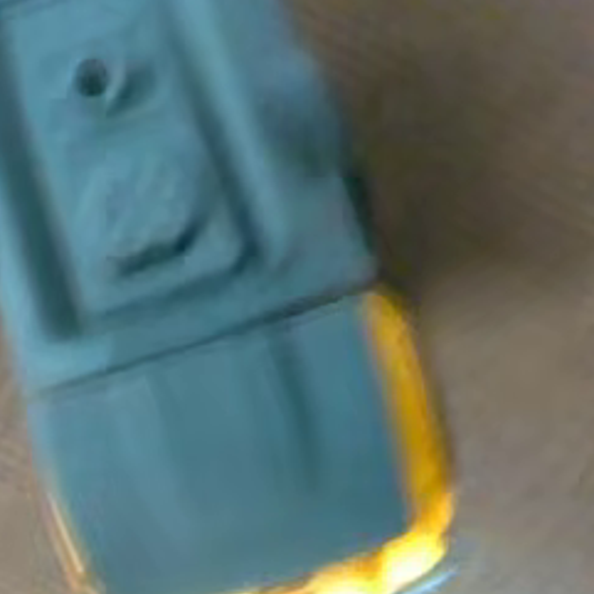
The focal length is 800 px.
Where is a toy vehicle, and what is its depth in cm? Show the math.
Location: (141, 205)
Edges: (5, 323), (352, 202)
Span in the image = √((352 - 5)² + (323 - 202)²) = 367 px
True span ≈ 4.4 cm
Distance from the camera = focal length · true span / span in the image = 800 · 4.4 / 367 = 9.6 cm
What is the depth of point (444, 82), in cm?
16.0
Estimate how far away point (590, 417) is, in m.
0.16
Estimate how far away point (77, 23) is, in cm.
9.7
